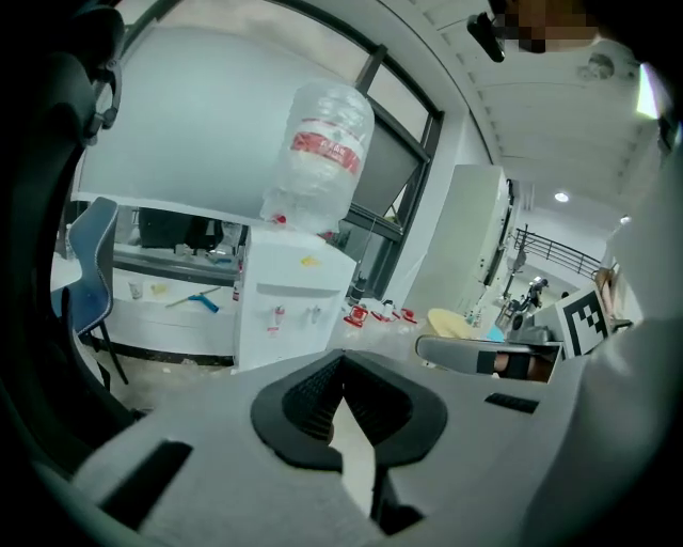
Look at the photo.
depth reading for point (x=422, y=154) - 47.1 inches.
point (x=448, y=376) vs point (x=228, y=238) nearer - Point (x=448, y=376).
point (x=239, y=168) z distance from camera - 29.3 inches.
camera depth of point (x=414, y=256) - 53.3 inches.
